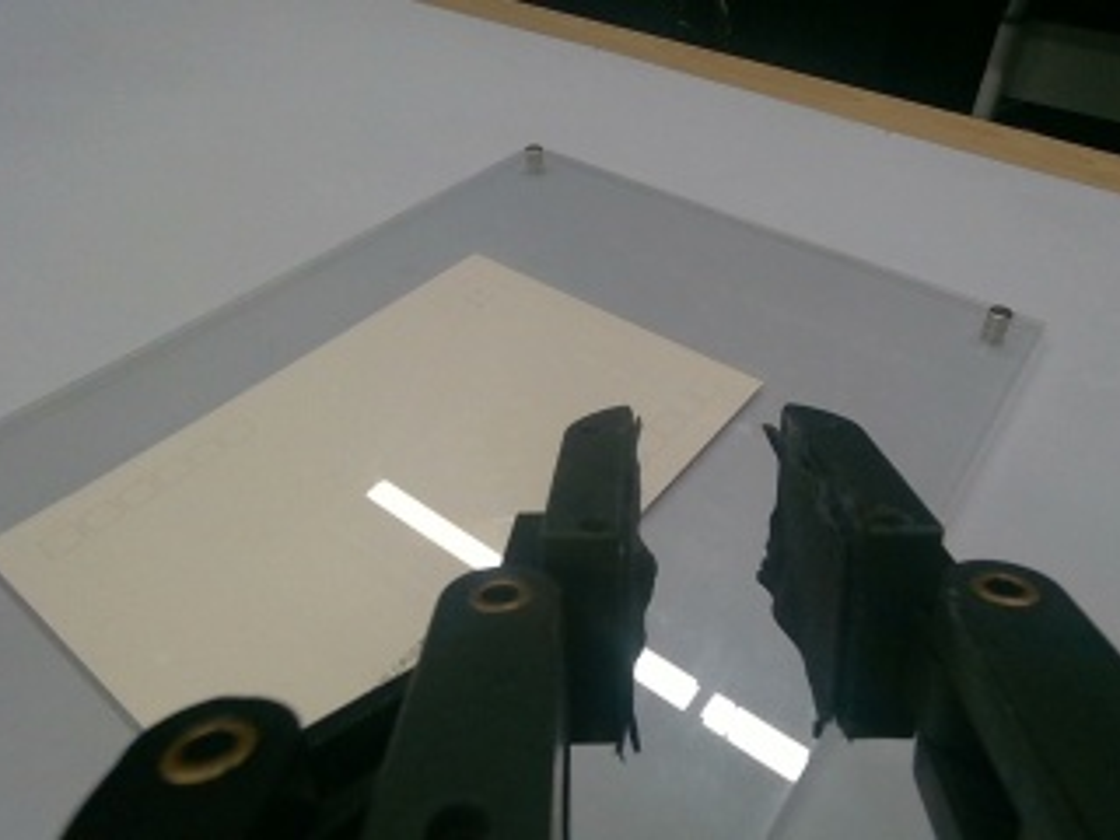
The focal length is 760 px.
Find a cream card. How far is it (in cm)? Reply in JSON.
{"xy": [218, 572], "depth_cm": 20.1}
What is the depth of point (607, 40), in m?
0.559
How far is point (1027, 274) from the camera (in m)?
0.315
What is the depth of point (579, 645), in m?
0.074
